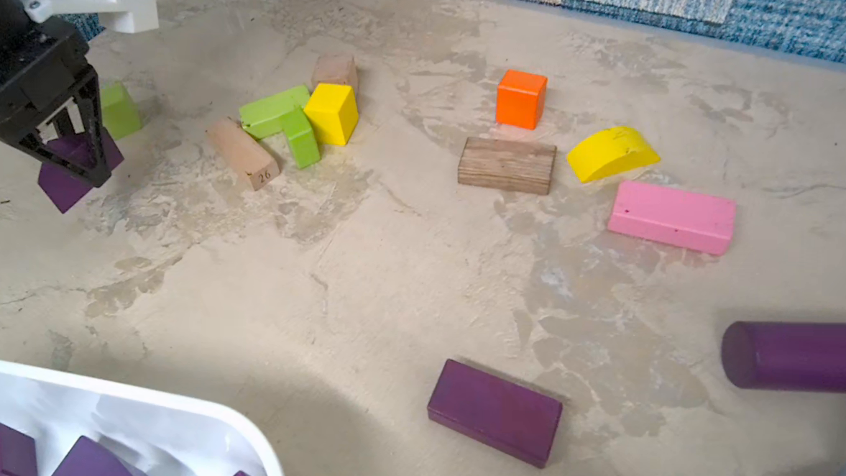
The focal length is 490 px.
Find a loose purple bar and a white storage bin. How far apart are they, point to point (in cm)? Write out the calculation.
Loose purple bar: at (493, 413), depth ≈ 23.8 cm
White storage bin: at (116, 410), depth ≈ 23.7 cm
Offset in the image plane ≈ 18.5 cm
Depth offset = 23.8 - 23.7 = 0.1 cm
Total distance = sqrt(offset in the image plane^2 + depth offset^2) = sqrt(18.5^2 + 0.1^2) = 18.5 cm
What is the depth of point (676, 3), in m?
0.404
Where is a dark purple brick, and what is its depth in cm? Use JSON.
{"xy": [67, 178], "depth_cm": 33.4}
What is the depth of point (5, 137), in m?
0.263
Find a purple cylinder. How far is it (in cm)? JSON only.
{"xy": [819, 354], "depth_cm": 21.2}
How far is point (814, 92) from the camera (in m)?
0.326
